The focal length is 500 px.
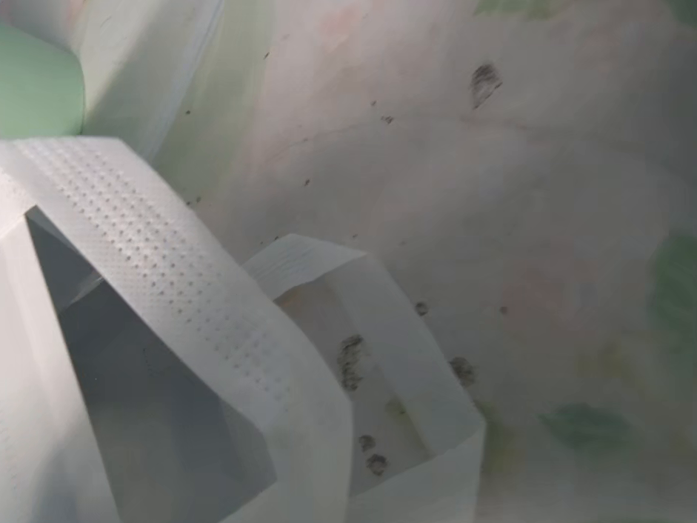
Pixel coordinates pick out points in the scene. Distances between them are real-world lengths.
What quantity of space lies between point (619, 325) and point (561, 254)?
0.080ft

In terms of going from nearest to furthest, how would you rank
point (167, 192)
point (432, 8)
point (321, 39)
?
point (167, 192) < point (432, 8) < point (321, 39)

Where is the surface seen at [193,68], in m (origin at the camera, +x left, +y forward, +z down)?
(0.086, 0.271, -0.100)

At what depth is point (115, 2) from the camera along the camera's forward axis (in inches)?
12.42

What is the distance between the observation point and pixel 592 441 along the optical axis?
0.561ft

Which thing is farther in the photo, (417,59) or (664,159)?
(417,59)

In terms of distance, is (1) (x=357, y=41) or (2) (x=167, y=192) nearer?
(2) (x=167, y=192)

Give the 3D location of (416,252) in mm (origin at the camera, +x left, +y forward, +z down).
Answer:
(-22, 201, -2)

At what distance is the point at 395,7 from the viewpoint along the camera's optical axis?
0.22 meters

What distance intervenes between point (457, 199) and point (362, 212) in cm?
3.6

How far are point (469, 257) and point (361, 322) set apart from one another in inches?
1.79

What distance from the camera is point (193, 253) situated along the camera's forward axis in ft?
0.34

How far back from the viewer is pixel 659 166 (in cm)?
17.2

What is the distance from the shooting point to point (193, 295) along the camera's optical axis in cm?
10.0

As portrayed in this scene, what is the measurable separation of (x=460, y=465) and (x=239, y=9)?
220 millimetres

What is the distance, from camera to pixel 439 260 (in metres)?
0.20

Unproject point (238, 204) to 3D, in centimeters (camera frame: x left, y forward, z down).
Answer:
(5.6, 24.6, -2.6)

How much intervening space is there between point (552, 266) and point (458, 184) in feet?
0.13

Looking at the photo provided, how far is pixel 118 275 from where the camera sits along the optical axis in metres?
0.10

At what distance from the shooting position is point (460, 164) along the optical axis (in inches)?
7.74

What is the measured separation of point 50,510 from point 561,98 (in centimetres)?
18.4

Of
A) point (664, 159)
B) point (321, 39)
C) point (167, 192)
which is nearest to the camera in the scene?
point (167, 192)

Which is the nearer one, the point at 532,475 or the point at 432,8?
the point at 532,475
